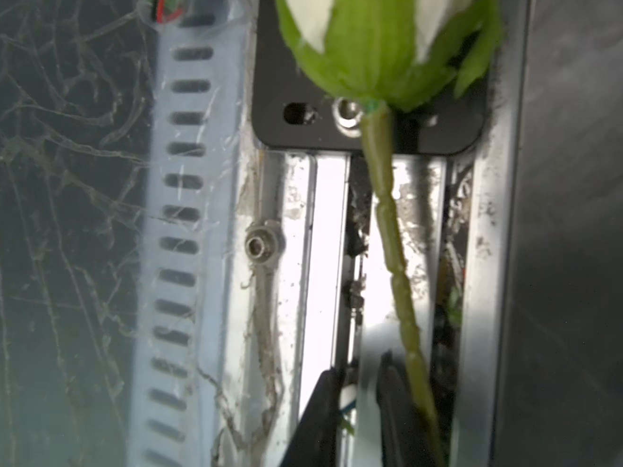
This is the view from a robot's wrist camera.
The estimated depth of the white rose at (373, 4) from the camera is 5 centimeters.
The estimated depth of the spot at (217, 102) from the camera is 11 centimeters.
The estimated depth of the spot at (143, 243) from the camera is 13 centimeters.
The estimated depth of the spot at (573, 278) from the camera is 8 centimeters.
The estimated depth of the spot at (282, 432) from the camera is 11 centimeters.
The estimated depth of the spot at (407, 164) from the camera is 9 centimeters.
